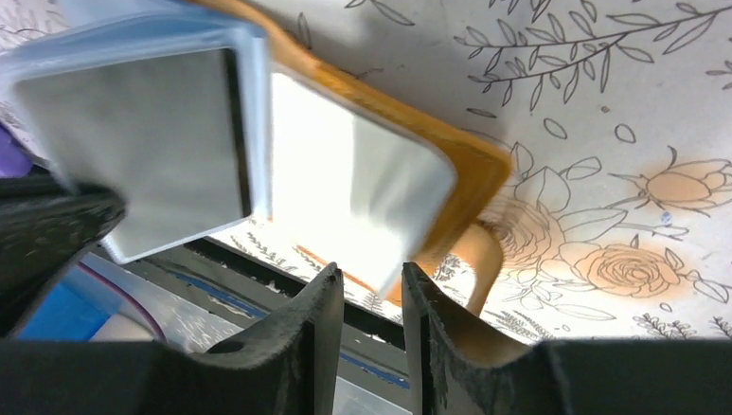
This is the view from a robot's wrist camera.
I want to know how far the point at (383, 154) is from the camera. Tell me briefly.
Roughly 120 millimeters from the viewpoint.
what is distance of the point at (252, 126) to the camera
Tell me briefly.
It's roughly 139 millimeters from the lens.
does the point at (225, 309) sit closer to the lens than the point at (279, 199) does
No
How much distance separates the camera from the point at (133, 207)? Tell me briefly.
The depth is 142 millimeters.
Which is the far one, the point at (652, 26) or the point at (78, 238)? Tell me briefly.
The point at (78, 238) is more distant.
